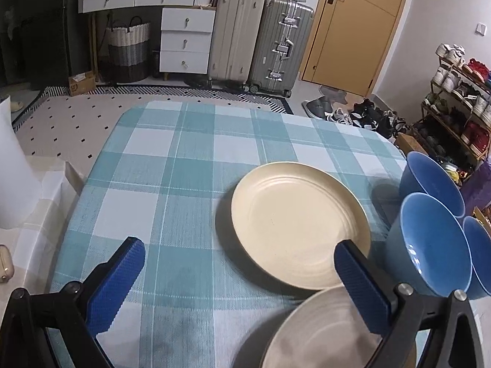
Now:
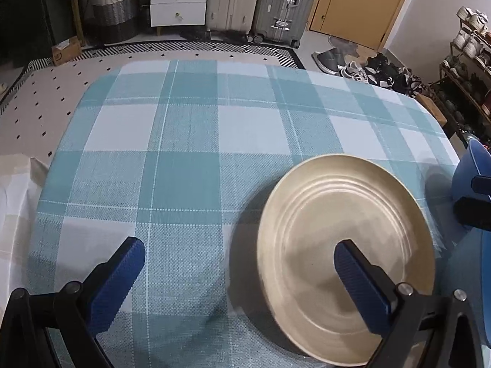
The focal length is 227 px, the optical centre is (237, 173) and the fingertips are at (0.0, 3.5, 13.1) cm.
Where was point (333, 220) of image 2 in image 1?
[286, 205]
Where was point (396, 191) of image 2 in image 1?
[337, 189]
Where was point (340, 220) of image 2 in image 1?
[292, 206]
